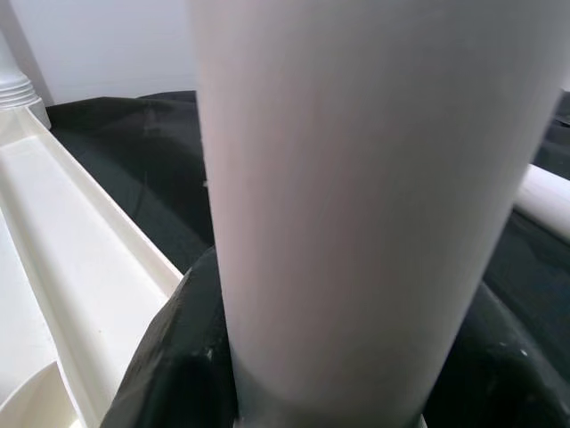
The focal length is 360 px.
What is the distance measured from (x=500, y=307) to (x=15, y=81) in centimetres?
49.8

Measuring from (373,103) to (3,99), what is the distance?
468 millimetres

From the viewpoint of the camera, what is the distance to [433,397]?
2.38 inches

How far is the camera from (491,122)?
42 millimetres

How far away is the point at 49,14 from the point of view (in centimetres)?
38.5

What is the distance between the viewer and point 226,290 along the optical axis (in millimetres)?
56

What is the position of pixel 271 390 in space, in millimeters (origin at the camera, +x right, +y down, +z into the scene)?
(-2, 29, 57)

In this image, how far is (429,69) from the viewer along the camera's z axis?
0.126 ft

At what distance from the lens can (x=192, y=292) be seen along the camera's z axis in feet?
0.20

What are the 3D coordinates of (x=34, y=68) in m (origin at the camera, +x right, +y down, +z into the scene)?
(-0.288, -0.162, 0.410)

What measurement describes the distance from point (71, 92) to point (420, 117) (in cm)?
49.4

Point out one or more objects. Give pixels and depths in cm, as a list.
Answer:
- thick white table leg (355, 204): 4.6 cm

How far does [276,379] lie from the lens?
56 millimetres

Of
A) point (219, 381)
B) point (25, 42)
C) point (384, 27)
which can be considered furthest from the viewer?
point (25, 42)

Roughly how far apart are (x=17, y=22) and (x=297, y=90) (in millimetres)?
485

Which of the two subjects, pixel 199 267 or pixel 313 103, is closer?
pixel 313 103

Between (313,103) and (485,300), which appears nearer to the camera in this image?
(313,103)

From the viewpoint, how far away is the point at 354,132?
0.04m
